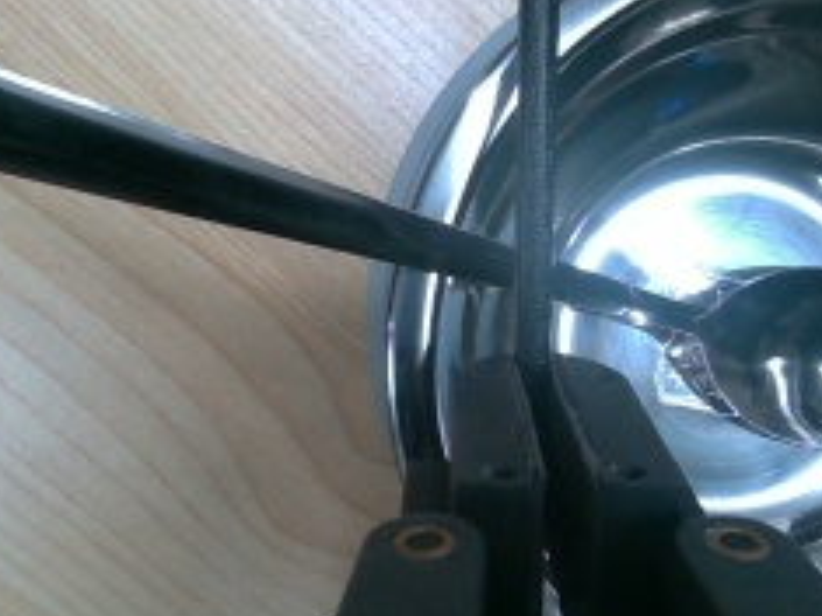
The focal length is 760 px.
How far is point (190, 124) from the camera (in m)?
0.158
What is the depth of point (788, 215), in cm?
14.9
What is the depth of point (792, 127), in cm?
13.2
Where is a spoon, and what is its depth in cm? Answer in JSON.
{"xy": [795, 344], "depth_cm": 14.6}
